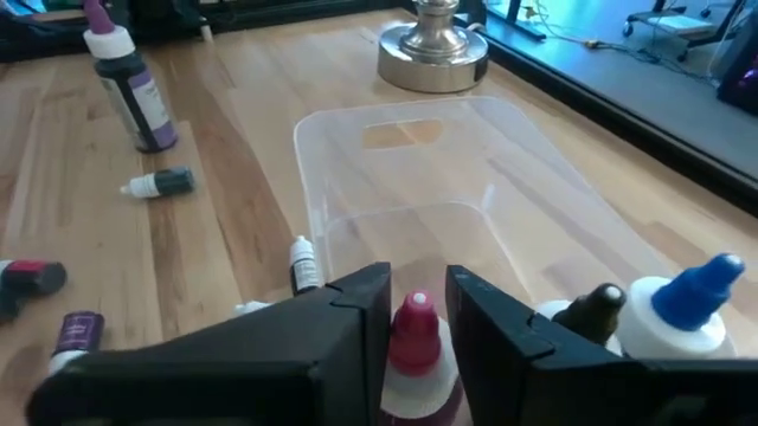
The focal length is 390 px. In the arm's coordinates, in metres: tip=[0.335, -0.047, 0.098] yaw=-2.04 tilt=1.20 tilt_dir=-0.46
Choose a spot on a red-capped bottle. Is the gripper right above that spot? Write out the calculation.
Red-capped bottle: pixel (413, 326)
Where the gripper would land: (415, 423)
Offset right in the image ≈ -0.004 m
Offset up in the image ≈ -0.020 m, ignoring height (the point only appears above the landing spot because of the viewpoint)
Image right, in the arm's axes = (cos(yaw), sin(yaw)) = (cos(-2.04), sin(-2.04)) = (-0.452, -0.892)
Image up, in the arm's axes = (-sin(yaw), cos(yaw)) = (0.892, -0.452)
Move = offset right × image right + offset up × image up = -0.004 × (-0.452, -0.892) + (-0.020) × (0.892, -0.452) = (-0.016, 0.013) m
Target = tip + move = (0.335, -0.047) + (-0.016, 0.013) = (0.319, -0.034) m
Distance to move = √((-0.016)² + 0.013²) = 0.021 m
Lined up (within 0.02 m)? 0.021 ≥ 0.02, so no
